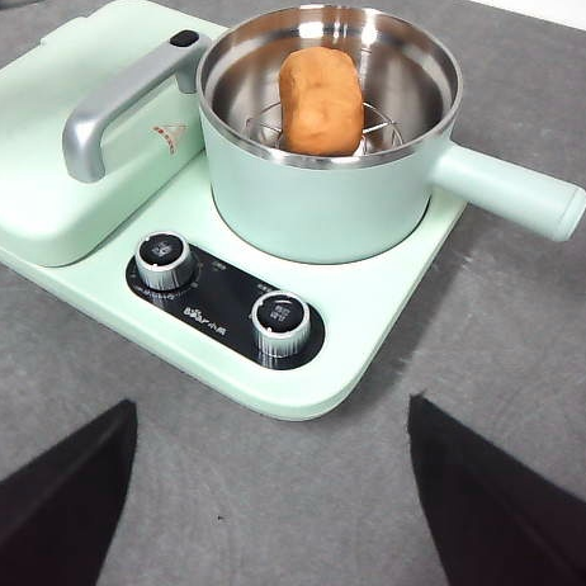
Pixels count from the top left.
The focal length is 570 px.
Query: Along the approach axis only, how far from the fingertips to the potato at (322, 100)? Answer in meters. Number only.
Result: 0.245
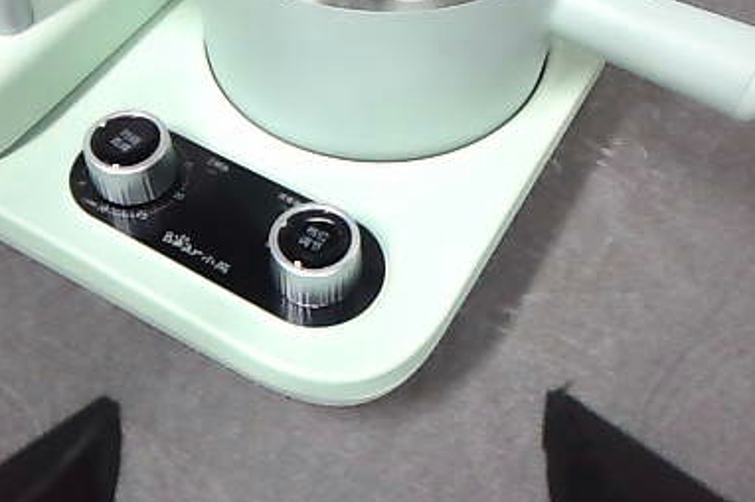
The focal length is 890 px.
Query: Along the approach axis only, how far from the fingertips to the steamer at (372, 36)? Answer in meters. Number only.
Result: 0.203
